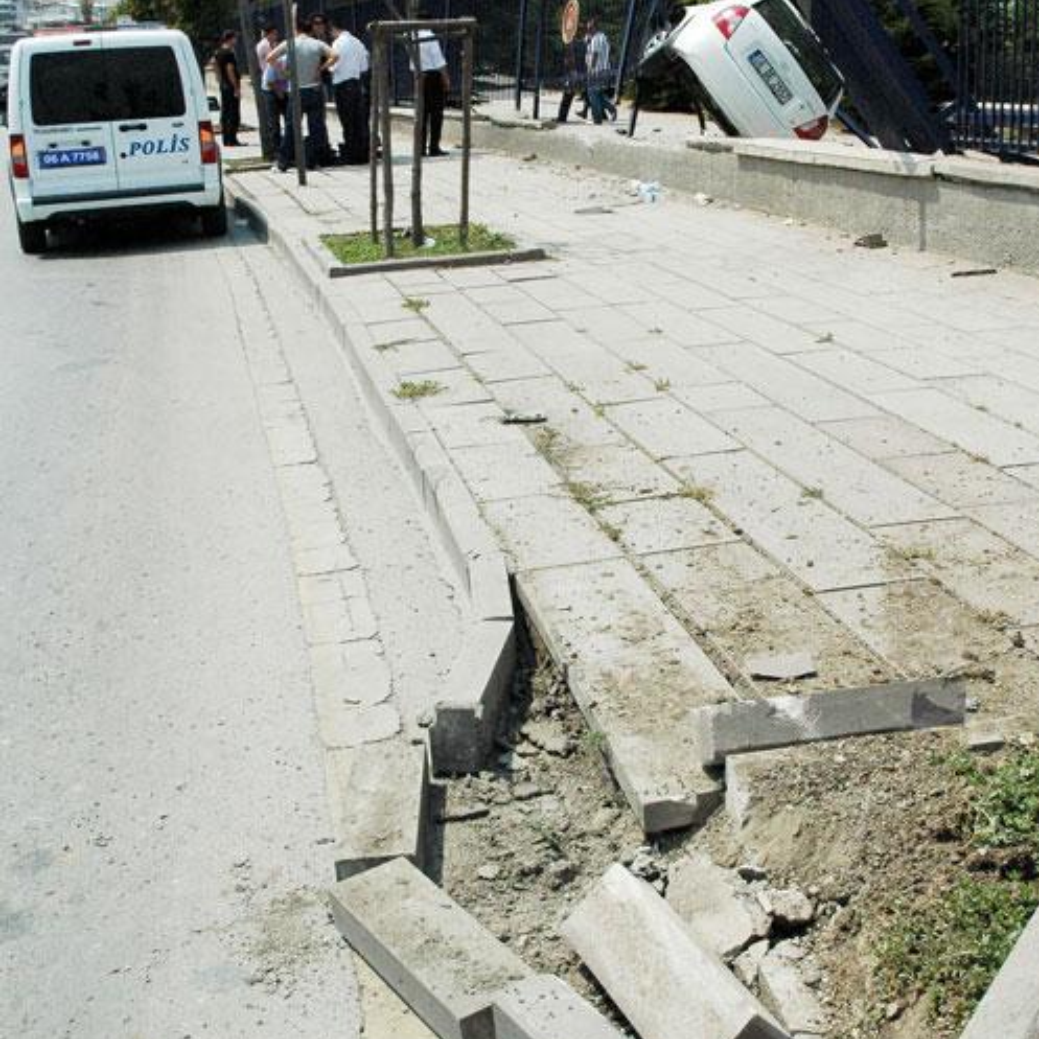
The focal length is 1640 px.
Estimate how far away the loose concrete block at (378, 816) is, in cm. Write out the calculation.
Opposite edges: (378, 741), (378, 866)
Actual size ≈ 29.5 cm
Size in pixels = 866 - 741 = 125 px
Depth = focal length × actual size / size in pixels = 1640 × 29.5 / 125 = 387.0 cm
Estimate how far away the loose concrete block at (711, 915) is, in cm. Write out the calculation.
Opposite edges: (676, 859), (749, 946)
Actual size ≈ 23.0 cm
Size in pixels = √((749 - 676)² + (946 - 859)²) = 114 px
Depth = focal length × actual size / size in pixels = 1640 × 23.0 / 114 = 330.9 cm
